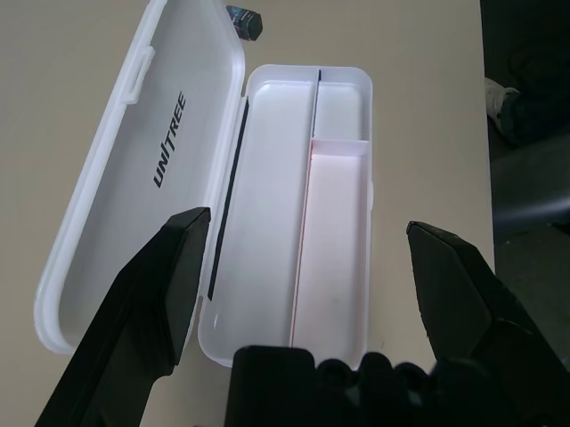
1. How far off is pixel (x=232, y=157) from whoever took this picture? Roughly is fine.
9 inches.
2. what is distance of pixel (x=224, y=180) to the camera
Roughly is fine.
8 inches.
3. what is distance between pixel (x=257, y=242) and pixel (x=174, y=98)
Roughly is fine.
4 inches.
4. I'd like the distance from the camera to pixel (x=428, y=261). Roughly is fine.
4 inches.
5. Which is at less depth: pixel (x=87, y=92) or pixel (x=286, y=165)?
Pixel (x=286, y=165).
